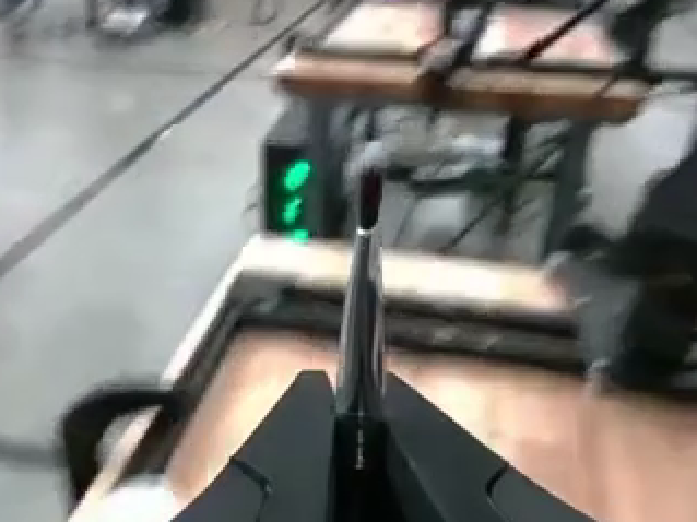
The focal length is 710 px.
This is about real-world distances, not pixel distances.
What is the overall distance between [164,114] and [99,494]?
378.6cm

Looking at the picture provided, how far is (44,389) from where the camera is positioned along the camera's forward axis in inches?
72.45

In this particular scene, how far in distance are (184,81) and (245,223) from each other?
7.193 feet

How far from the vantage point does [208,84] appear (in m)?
4.644

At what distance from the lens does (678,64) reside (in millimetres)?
1693

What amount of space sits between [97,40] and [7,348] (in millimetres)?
4150

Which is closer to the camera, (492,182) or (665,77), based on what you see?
(665,77)

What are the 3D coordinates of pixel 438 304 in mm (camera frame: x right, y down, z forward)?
(83, 42, 682)

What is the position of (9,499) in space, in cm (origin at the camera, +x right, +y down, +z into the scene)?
(-75.7, 53.1, 148.6)

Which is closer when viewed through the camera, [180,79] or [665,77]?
[665,77]

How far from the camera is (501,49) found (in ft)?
5.517

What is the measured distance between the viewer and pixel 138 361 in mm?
1980

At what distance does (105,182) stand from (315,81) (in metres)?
1.861

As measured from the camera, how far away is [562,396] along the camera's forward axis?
59.5 cm

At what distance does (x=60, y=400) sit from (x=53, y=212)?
4.102ft

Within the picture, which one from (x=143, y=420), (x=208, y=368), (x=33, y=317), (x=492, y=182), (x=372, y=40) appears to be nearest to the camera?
(x=143, y=420)

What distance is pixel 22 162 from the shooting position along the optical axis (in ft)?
10.759

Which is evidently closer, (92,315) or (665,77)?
(665,77)

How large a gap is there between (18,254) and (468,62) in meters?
1.777

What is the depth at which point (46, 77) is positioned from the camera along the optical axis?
457.6 centimetres

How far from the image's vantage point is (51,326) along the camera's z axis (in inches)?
83.17

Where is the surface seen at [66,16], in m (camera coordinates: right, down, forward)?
(-2.313, -2.002, 5.677)

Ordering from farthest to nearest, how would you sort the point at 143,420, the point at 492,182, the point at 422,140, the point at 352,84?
the point at 422,140 → the point at 492,182 → the point at 352,84 → the point at 143,420
